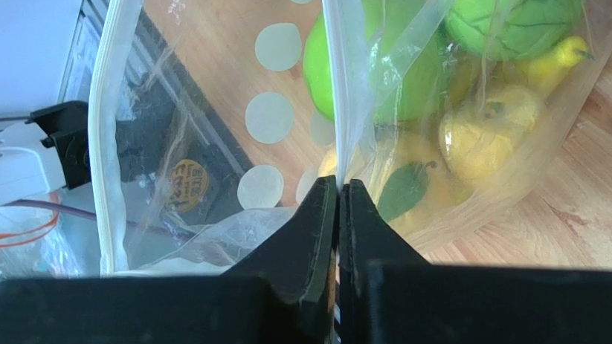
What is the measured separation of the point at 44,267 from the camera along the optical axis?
2.847 ft

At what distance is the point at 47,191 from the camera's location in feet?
1.578

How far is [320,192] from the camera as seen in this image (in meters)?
0.132

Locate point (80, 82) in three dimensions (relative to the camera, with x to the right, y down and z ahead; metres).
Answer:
(-0.352, -0.142, 0.764)

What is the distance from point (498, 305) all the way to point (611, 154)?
0.295 meters

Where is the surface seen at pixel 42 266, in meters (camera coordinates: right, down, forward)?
(-0.448, 0.160, 0.861)

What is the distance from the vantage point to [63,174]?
1.585 ft

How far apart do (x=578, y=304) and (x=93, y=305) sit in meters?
0.033

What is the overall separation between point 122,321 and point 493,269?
2.6 cm

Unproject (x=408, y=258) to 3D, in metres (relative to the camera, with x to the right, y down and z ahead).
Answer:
(0.018, 0.015, 0.085)

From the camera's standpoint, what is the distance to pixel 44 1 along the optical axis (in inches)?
27.26

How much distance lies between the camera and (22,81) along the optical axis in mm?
774

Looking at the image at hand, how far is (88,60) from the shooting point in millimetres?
733

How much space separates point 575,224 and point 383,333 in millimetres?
312

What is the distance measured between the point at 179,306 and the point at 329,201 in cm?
9.0

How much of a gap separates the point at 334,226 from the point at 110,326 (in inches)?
3.01

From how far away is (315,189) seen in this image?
0.443 ft

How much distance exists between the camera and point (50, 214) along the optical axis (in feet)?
2.487
